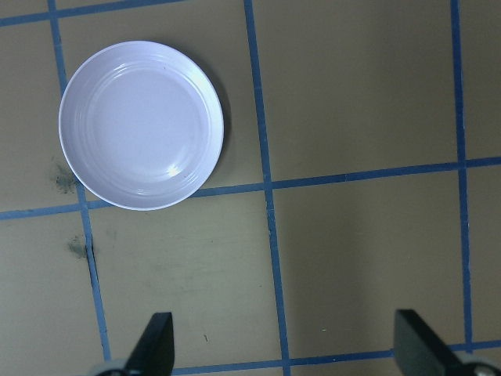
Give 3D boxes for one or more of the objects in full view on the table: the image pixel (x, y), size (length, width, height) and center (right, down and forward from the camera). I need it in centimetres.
white plate: [140, 123], [19.6, 19.3, 2.4], [-13.2, -7.4, 44.7] cm

